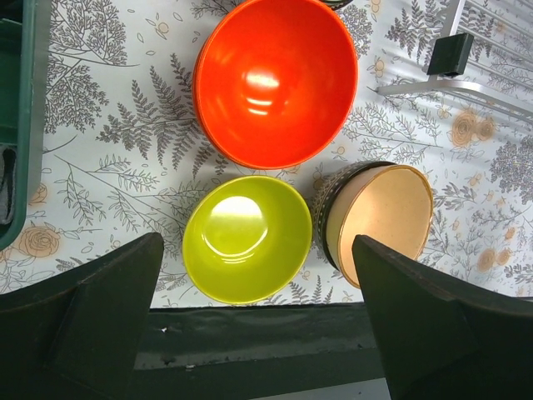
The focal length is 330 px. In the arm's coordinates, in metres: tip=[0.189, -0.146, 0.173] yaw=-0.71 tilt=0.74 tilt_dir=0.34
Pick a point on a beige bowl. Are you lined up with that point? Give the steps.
Beige bowl: at (386, 204)
Spot straight below the gripper: (185, 183)
Offset right in the picture ~ 0.189 m
Offset up in the picture ~ -0.027 m
Picture right, in the arm's axes = (cos(yaw), sin(yaw)) = (cos(-0.71), sin(-0.71)) = (0.758, -0.652)
Picture up, in the arm's axes = (-sin(yaw), cos(yaw)) = (0.652, 0.758)
Move = offset right * picture right + offset up * picture up = 0.189 * (0.758, -0.652) + (-0.027) * (0.652, 0.758) = (0.126, -0.144) m
New position = tip + move = (0.189, -0.146) + (0.126, -0.144) = (0.315, -0.290) m
Distance to move = sqrt(0.126**2 + (-0.144)**2) = 0.191 m
Lined up (within 0.02 m)? 0.191 >= 0.02, so no
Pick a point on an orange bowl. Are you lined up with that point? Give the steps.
Orange bowl: at (275, 82)
Spot straight below the gripper: (185, 183)
Offset right in the picture ~ 0.059 m
Offset up in the picture ~ 0.081 m
Picture right, in the arm's axes = (cos(yaw), sin(yaw)) = (cos(-0.71), sin(-0.71)) = (0.758, -0.652)
Picture up, in the arm's axes = (-sin(yaw), cos(yaw)) = (0.652, 0.758)
Move = offset right * picture right + offset up * picture up = 0.059 * (0.758, -0.652) + 0.081 * (0.652, 0.758) = (0.098, 0.023) m
New position = tip + move = (0.189, -0.146) + (0.098, 0.023) = (0.287, -0.123) m
Distance to move = sqrt(0.098**2 + 0.023**2) = 0.101 m
Lined up (within 0.02 m)? 0.101 >= 0.02, so no
